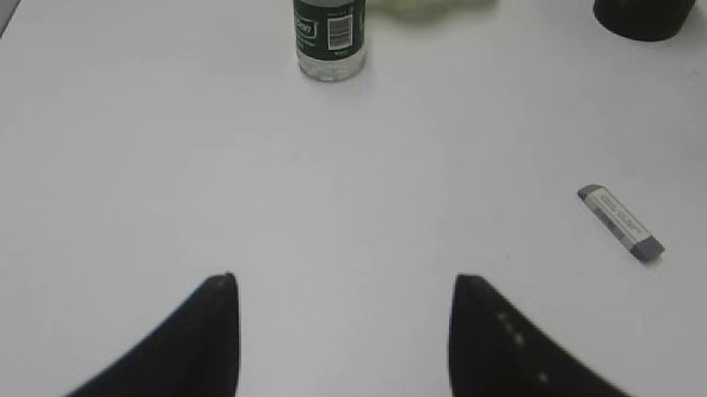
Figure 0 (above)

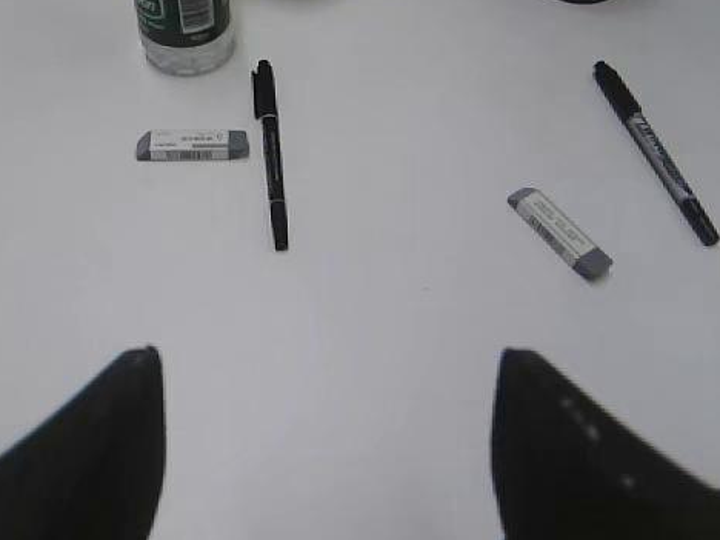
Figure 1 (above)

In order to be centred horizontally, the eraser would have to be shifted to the right.
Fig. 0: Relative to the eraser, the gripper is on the left.
